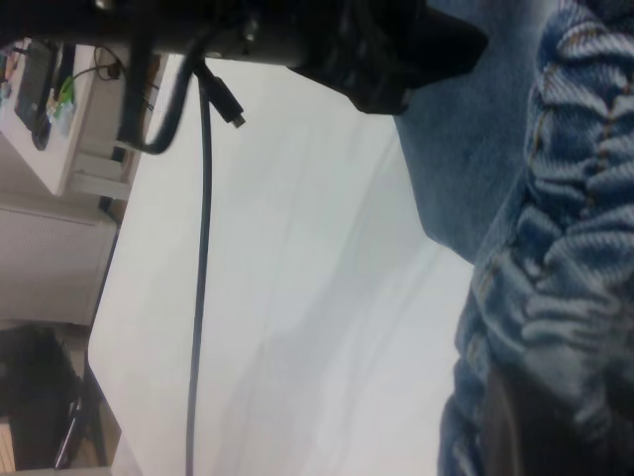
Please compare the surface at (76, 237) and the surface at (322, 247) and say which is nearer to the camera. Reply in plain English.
the surface at (322, 247)
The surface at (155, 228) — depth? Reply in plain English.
That's 70.7 cm.
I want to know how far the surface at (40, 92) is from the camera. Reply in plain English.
It's roughly 167.1 cm from the lens.
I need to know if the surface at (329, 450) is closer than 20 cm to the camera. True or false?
False
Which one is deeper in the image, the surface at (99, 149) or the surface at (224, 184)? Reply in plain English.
The surface at (99, 149) is more distant.
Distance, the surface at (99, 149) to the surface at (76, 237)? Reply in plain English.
Straight line: 43.3 cm.
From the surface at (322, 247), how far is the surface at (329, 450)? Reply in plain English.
14.6 cm or so.
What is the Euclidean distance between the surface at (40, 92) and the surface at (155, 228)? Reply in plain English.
~118.5 cm
